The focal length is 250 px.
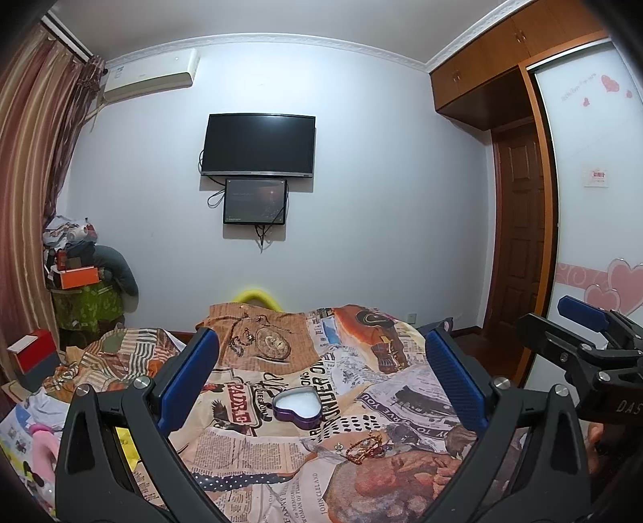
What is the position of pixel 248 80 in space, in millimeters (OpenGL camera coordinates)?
(-534, 1318, -1398)

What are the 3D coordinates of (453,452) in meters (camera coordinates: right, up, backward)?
(0.206, -0.299, -0.258)

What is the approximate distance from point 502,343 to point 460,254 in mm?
930

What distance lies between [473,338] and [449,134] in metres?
1.886

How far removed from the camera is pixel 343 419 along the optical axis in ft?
1.233

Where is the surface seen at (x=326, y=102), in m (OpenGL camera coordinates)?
(0.033, 1.158, -1.535)

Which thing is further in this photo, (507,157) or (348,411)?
(507,157)

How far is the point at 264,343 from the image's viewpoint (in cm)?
76.9

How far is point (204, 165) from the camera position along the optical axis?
4.520ft

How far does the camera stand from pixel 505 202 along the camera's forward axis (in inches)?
67.93

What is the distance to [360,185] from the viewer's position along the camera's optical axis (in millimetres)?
1671

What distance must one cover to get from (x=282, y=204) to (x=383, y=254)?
80.7 centimetres

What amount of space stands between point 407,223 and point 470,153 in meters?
1.022

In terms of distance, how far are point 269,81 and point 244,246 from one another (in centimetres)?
122.6

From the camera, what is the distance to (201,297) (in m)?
1.554

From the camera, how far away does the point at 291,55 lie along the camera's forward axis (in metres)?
1.419

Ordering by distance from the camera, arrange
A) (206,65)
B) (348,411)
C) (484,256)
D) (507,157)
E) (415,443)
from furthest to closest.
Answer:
1. (484,256)
2. (507,157)
3. (206,65)
4. (348,411)
5. (415,443)

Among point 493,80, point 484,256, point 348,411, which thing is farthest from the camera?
point 484,256

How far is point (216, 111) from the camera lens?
1394 millimetres

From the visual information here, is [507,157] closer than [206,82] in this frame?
No

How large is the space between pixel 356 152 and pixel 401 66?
3.416 ft

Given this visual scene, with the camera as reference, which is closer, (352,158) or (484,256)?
(352,158)

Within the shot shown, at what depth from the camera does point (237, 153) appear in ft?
4.628
